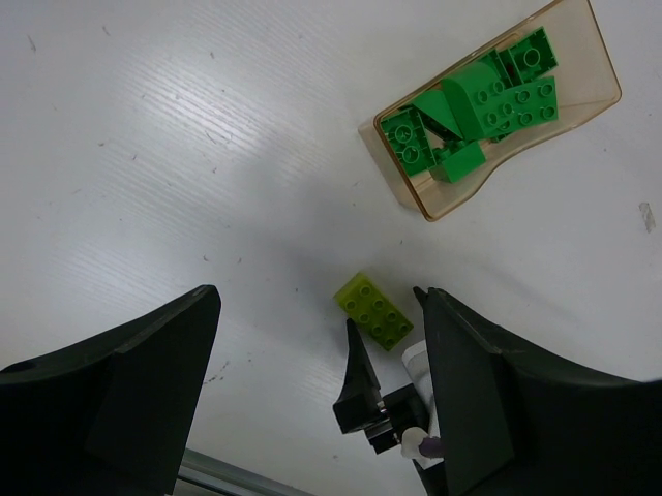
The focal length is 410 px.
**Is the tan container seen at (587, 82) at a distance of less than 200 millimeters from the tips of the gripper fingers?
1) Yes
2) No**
2)

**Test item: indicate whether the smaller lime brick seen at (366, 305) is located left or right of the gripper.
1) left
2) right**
2)

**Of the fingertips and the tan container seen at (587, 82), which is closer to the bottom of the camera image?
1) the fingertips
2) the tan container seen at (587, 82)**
1)

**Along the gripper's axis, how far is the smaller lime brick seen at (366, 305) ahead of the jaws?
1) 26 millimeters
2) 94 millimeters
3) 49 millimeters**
2)

